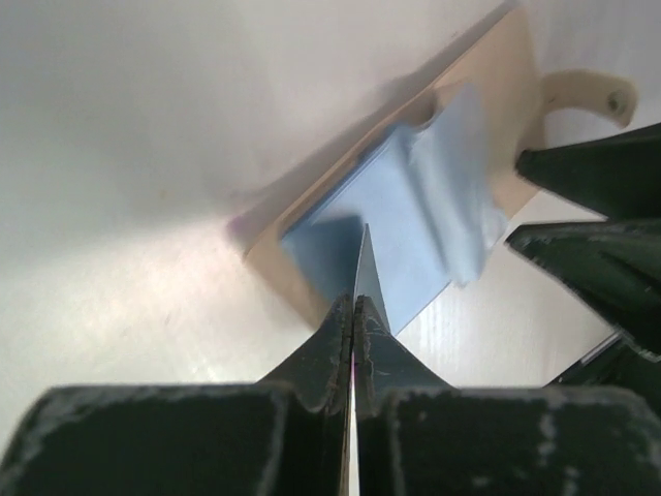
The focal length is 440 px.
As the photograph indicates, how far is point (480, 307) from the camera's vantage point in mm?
275

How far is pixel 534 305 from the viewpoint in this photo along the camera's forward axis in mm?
310

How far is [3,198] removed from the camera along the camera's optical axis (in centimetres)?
13.0

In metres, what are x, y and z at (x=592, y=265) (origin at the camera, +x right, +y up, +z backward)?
(0.111, -0.007, -0.180)

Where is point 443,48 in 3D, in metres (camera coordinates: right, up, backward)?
(0.047, 0.082, -0.180)

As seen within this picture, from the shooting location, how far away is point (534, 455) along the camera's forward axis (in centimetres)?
2.9

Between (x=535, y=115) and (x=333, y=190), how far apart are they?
0.12 m

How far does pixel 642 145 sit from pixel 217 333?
0.689 feet

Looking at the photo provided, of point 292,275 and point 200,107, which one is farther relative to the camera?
point 292,275

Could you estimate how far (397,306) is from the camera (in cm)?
21.7

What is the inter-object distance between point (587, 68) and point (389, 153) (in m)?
0.14

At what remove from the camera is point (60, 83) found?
0.12 meters

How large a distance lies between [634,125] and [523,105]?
11.8 centimetres

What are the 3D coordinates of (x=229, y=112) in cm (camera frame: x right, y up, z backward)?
(-3.3, 4.5, -15.0)

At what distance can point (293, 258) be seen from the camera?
0.600 feet

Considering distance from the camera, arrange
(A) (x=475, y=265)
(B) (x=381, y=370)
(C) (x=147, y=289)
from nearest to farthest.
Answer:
(B) (x=381, y=370) → (C) (x=147, y=289) → (A) (x=475, y=265)

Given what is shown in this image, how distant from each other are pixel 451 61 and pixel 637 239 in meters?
0.10

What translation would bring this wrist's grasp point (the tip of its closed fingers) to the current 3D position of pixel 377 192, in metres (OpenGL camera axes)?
(0.011, 0.041, -0.031)

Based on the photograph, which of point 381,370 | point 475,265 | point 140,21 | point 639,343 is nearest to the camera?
point 381,370

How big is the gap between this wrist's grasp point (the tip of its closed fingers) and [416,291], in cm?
7.9

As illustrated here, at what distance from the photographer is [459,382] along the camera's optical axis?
11.88 inches

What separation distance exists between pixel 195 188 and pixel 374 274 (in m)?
0.08

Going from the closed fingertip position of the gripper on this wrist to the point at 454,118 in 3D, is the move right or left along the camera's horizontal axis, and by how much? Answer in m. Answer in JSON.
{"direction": "right", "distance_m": 0.046}

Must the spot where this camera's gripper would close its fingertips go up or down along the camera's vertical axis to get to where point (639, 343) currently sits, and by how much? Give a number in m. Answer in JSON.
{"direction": "down", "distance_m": 0.023}

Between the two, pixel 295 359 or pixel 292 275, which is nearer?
pixel 295 359

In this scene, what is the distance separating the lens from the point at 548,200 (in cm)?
26.4

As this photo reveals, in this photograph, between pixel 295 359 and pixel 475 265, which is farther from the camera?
pixel 475 265
